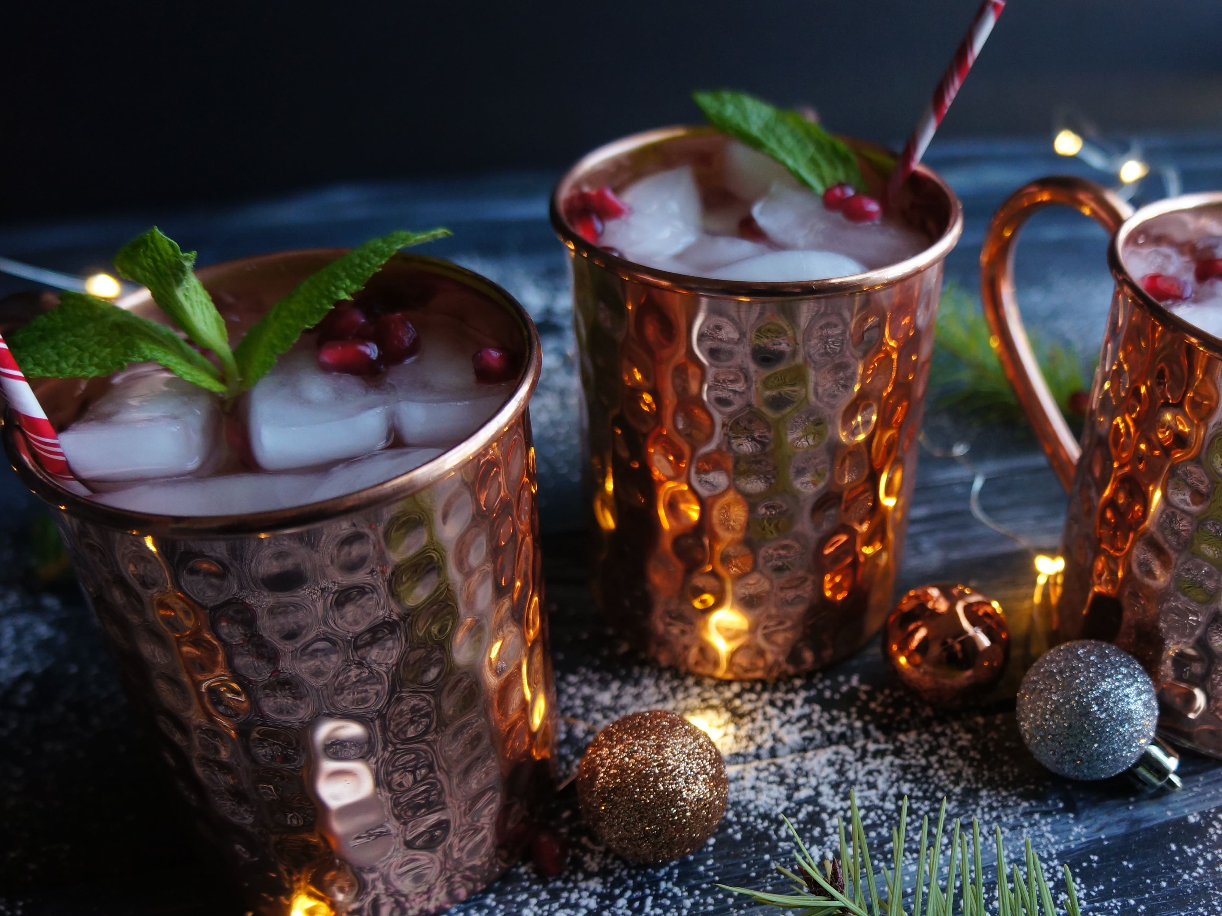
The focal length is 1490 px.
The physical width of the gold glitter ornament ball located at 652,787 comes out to 0.03 meters.
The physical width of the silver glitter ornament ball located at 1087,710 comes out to 0.03 meters.
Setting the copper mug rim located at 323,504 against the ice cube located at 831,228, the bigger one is the copper mug rim.
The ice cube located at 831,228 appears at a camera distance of 0.33 meters.
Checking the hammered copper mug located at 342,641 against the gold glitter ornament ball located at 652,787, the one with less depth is the hammered copper mug.
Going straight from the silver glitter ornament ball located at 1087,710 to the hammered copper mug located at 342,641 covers 0.15 meters.
